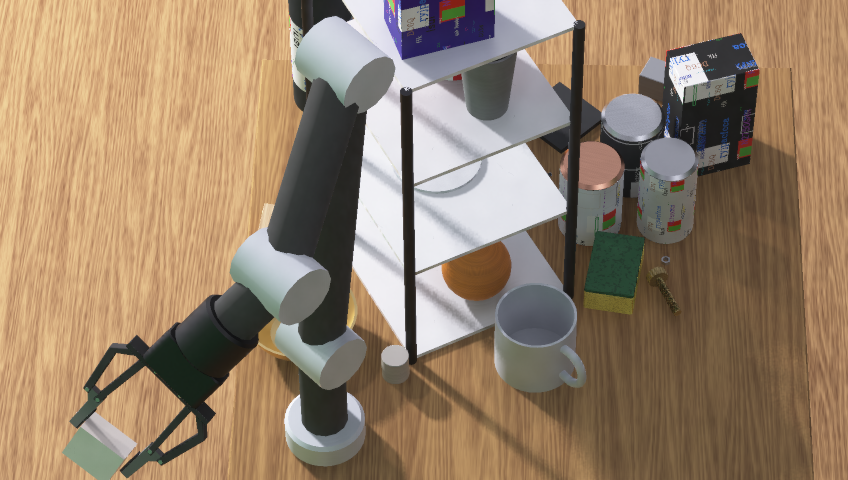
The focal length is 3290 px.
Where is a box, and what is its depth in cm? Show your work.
Position in the image: (712, 100)
Opposite edges: (663, 101), (755, 107)
Size in pixels = √((755 - 663)² + (107 - 101)²) = 92 px
True size ≈ 10.7 cm
Depth = focal length · true size / size in pixels = 3290 · 10.7 / 92 = 382.6 cm
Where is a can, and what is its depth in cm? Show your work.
Position in the image: (667, 190)
Opposite edges: (639, 188), (695, 193)
Size in pixels = √((695 - 639)² + (193 - 188)²) = 56 px
True size ≈ 6.4 cm
Depth = focal length · true size / size in pixels = 3290 · 6.4 / 56 = 376.0 cm
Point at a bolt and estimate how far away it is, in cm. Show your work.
Position in the image: (659, 280)
Opposite edges: (653, 268), (676, 315)
Size in pixels = √((676 - 653)² + (315 - 268)²) = 52 px
True size ≈ 6.3 cm
Depth = focal length · true size / size in pixels = 3290 · 6.3 / 52 = 398.6 cm
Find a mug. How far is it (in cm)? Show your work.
Position in the image: (537, 339)
Opposite edges: (530, 283), (543, 391)
Size in pixels = √((543 - 530)² + (391 - 283)²) = 109 px
True size ≈ 12.2 cm
Depth = focal length · true size / size in pixels = 3290 · 12.2 / 109 = 368.2 cm
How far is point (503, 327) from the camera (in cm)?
371.6
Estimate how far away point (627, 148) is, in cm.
380.0
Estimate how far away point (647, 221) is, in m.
3.806
